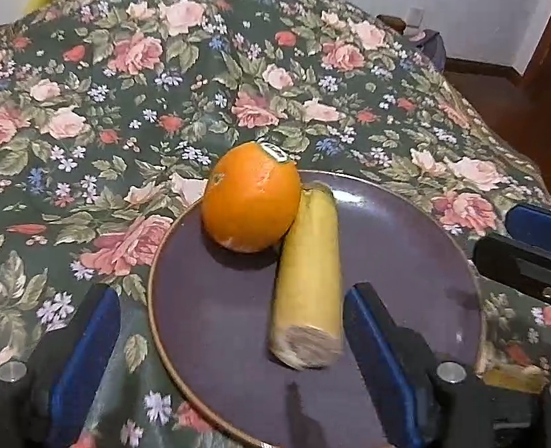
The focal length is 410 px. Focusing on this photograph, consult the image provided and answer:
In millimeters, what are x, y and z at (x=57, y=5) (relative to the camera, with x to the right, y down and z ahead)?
(-313, -316, 472)

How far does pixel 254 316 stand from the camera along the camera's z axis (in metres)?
0.22

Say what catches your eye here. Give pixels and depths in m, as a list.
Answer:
- purple plate [420,249]: 0.261 m

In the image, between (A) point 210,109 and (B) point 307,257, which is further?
(A) point 210,109

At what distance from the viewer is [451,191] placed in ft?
1.10

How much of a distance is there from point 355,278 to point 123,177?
196 mm

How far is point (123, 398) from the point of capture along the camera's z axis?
0.17m

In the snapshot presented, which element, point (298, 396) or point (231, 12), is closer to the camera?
point (298, 396)

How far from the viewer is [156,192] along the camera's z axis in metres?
0.29

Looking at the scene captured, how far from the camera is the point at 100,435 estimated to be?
0.16 m

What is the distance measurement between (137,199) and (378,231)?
0.18 metres

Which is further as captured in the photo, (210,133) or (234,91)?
(234,91)

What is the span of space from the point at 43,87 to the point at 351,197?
1.086 feet

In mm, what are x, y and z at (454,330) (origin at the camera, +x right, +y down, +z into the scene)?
(106, 63, 219)

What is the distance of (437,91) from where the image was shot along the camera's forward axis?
0.50m

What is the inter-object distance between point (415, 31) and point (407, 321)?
153.2 centimetres

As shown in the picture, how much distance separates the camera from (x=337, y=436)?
0.17 m

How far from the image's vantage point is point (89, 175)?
11.90 inches
